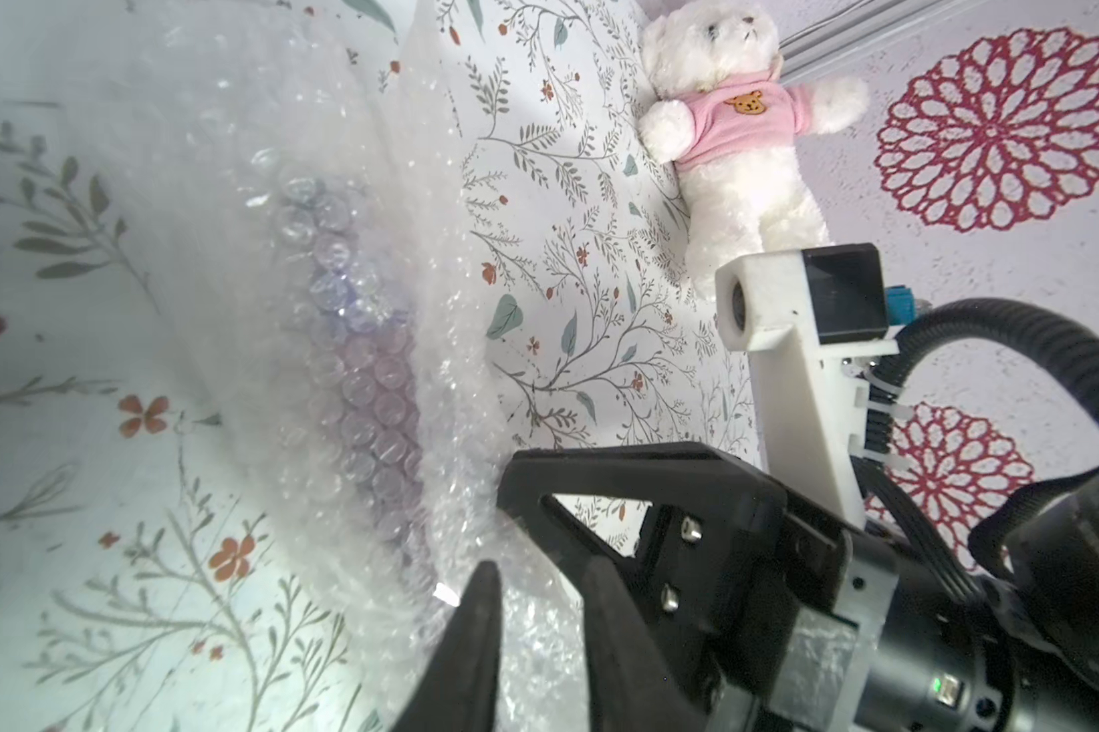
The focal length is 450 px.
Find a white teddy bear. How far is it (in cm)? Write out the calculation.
Location: (724, 121)
Endpoints: (673, 160), (866, 93)
Size in pixels = sqrt((866 - 673)^2 + (160 - 93)^2) = 204 px
Actual size: about 18.9 cm
Distance = focal length * actual size / size in pixels = 450 * 18.9 / 204 = 41.7 cm
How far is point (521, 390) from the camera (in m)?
0.242
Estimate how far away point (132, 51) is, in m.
0.134
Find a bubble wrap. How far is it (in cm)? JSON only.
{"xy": [315, 252], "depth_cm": 13.4}
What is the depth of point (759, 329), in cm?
14.7
